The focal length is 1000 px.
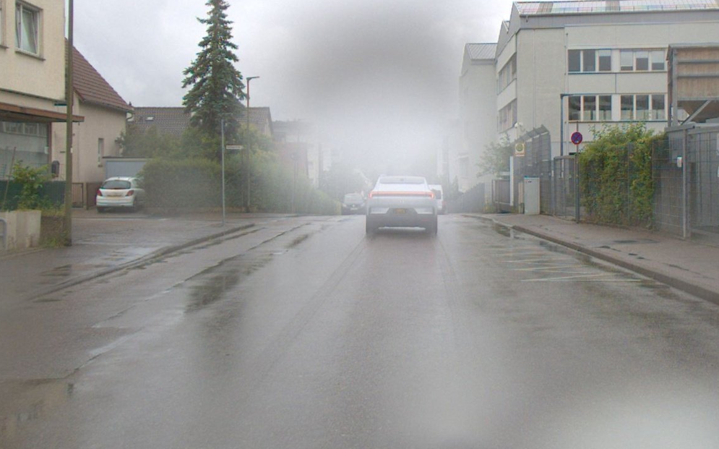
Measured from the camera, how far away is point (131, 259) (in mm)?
19137

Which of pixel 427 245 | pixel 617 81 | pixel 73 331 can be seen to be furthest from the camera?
pixel 617 81

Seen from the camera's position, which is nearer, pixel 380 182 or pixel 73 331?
pixel 73 331

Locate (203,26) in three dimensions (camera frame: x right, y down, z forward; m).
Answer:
(-7.74, -9.43, 50.35)

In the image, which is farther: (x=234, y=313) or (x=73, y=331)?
(x=234, y=313)

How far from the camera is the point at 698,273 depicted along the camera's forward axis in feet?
46.5

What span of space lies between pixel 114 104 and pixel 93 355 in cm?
4843

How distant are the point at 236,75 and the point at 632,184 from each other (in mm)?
29341

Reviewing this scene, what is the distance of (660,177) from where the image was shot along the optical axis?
23.0 meters

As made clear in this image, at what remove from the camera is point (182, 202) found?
46.2 meters

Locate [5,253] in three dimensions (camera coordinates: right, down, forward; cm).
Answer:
(-652, 49, 1921)

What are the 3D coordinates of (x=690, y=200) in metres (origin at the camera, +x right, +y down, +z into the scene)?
(6.99, -0.47, 20.66)

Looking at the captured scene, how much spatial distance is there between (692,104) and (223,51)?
28.4 metres

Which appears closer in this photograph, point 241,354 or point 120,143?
point 241,354

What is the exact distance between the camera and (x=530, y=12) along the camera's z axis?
72.0 m

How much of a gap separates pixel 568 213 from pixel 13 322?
27.0 meters

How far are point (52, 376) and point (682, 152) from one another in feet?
52.8

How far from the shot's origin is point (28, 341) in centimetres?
990

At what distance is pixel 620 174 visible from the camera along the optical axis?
2700 cm

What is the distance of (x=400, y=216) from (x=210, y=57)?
27.3 metres

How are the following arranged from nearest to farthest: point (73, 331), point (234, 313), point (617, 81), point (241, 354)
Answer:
point (241, 354) → point (73, 331) → point (234, 313) → point (617, 81)

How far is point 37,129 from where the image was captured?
3098 cm

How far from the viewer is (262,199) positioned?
1977 inches
